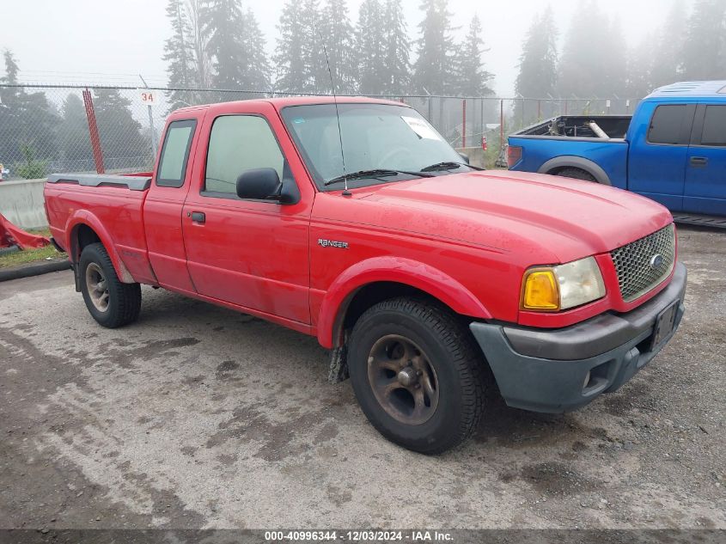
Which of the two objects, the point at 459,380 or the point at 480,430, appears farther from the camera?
the point at 480,430

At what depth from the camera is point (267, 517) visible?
8.34 feet

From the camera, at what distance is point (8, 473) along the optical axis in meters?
2.97

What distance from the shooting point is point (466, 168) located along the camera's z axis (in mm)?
3979

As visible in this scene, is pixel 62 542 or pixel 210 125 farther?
pixel 210 125

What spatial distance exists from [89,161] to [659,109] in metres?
9.93

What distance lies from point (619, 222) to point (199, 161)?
2781mm

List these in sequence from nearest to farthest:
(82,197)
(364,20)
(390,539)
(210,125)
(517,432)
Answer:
(390,539) < (517,432) < (210,125) < (82,197) < (364,20)

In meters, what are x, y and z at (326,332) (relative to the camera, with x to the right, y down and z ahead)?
(-0.21, 0.34, 3.19)

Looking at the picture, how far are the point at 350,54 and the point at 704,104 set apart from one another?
37.3 meters

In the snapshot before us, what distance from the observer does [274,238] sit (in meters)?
3.39

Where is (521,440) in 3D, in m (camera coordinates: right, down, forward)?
(0.88, 0.93, 3.08)

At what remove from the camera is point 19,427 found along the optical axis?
136 inches

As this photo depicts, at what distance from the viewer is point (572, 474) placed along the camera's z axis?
277cm

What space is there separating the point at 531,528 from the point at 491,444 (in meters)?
0.67

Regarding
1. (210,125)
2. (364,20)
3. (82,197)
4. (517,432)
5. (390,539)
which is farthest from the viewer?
(364,20)

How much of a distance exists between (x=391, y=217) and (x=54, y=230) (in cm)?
422

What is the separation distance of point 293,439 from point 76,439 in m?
1.29

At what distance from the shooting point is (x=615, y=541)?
231cm

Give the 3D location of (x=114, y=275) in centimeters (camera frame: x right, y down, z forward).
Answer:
(-216, 3, 488)

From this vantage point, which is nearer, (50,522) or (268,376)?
(50,522)

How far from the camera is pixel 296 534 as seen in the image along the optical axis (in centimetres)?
244

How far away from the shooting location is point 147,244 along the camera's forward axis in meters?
4.42
